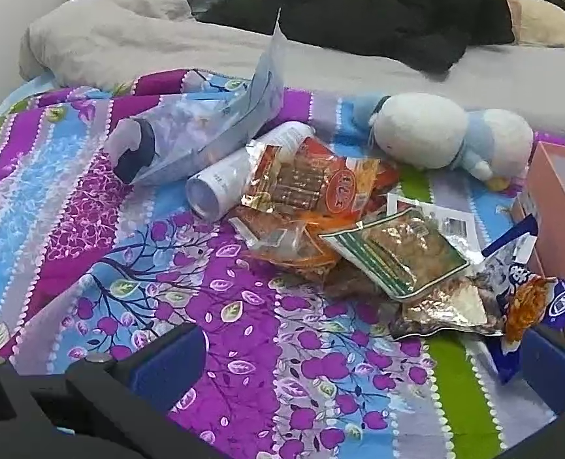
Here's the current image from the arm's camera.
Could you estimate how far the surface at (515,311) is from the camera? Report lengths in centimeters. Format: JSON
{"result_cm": 41.2}
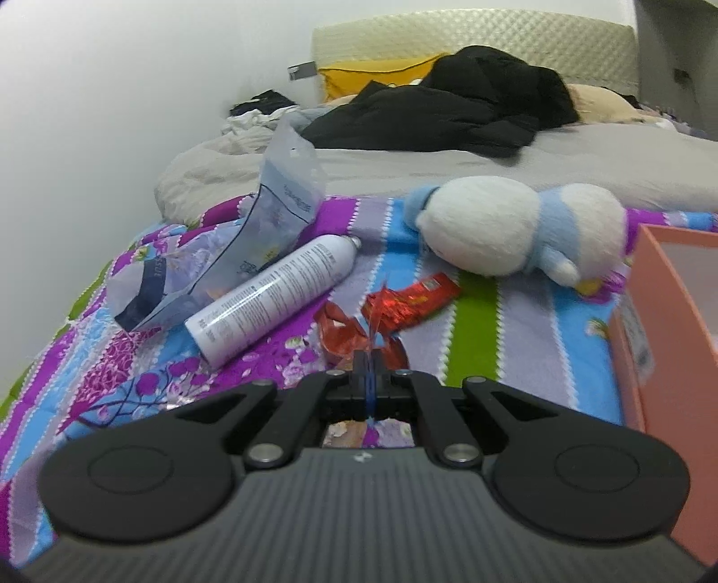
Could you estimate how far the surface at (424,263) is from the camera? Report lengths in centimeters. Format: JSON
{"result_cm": 38.6}
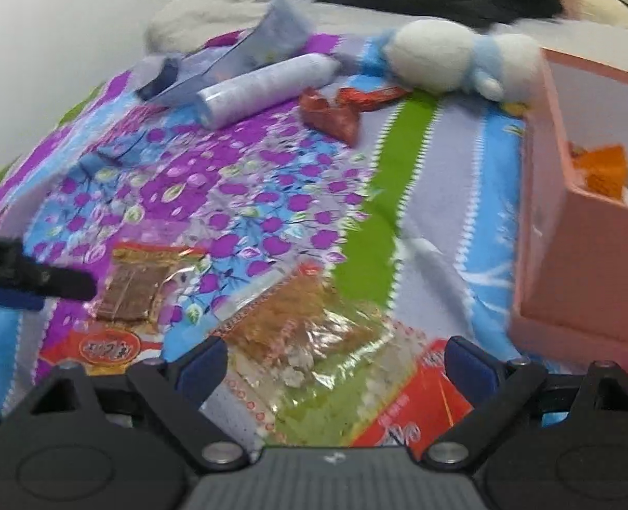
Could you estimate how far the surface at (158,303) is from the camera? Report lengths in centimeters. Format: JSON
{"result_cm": 26.4}
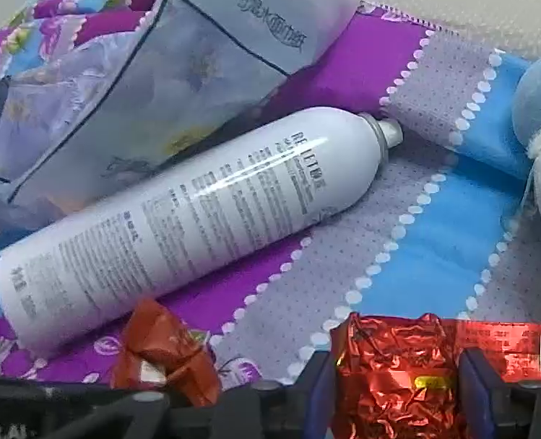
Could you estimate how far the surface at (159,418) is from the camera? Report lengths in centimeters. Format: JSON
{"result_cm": 8.6}
